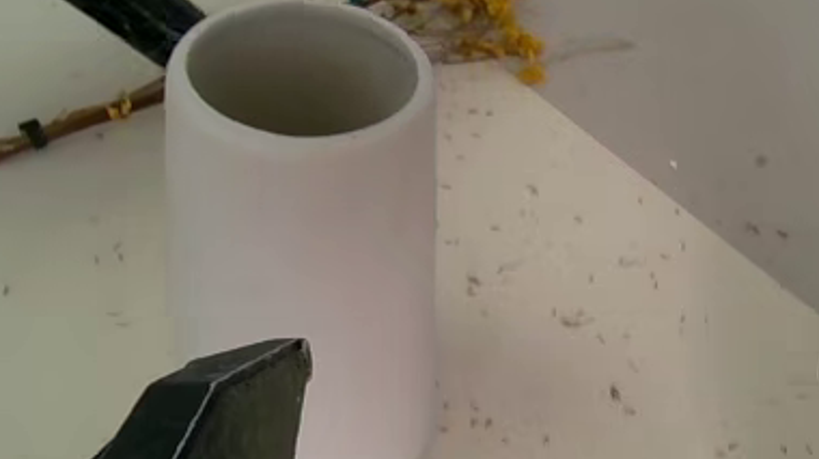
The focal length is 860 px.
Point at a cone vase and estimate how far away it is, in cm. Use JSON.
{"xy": [302, 251], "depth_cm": 17.8}
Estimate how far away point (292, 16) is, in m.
0.19
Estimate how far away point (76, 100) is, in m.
0.36
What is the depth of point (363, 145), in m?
0.17
